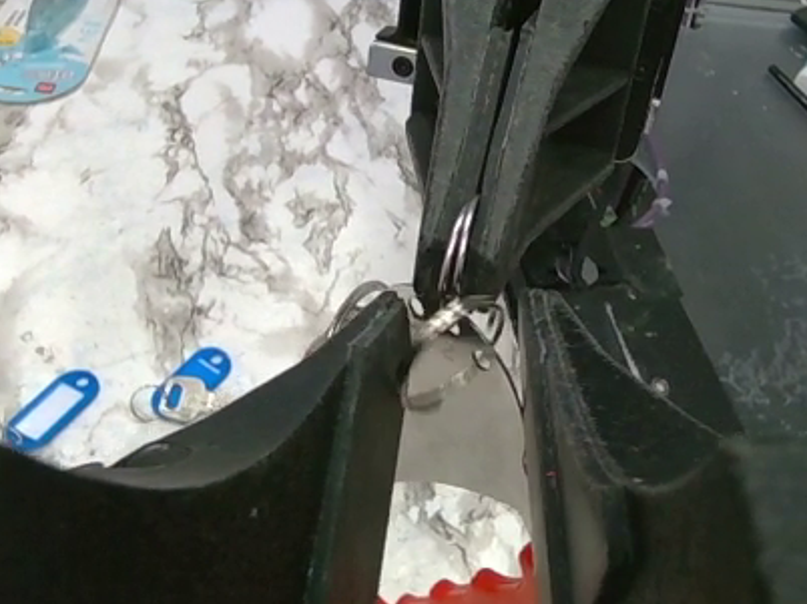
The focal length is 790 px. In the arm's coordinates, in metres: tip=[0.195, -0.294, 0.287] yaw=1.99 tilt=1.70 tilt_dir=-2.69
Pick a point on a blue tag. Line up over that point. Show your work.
Blue tag: pixel (73, 390)
Where the gripper would land: (463, 307)
Gap right in the image: about -0.151 m
Gap up in the image: about 0.134 m, ignoring height (the point only appears below the landing spot because of the viewpoint)
Image right, in the arm's axes = (cos(yaw), sin(yaw)) = (cos(1.99), sin(1.99)) = (-0.407, 0.913)
Image up, in the arm's axes = (-sin(yaw), cos(yaw)) = (-0.913, -0.407)
Move = gap right * image right + gap up * image up = -0.151 * (-0.407, 0.913) + 0.134 * (-0.913, -0.407) = (-0.061, -0.192) m
New position = tip + move = (0.195, -0.294) + (-0.061, -0.192) = (0.134, -0.486) m
Distance to move = sqrt((-0.061)^2 + (-0.192)^2) = 0.201 m
Lined up before moving (within 0.02 m)? 0.201 >= 0.02, so no
